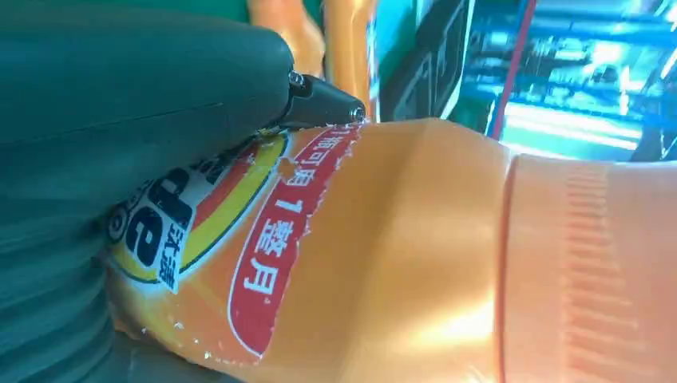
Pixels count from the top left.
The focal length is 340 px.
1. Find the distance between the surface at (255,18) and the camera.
around 323 mm
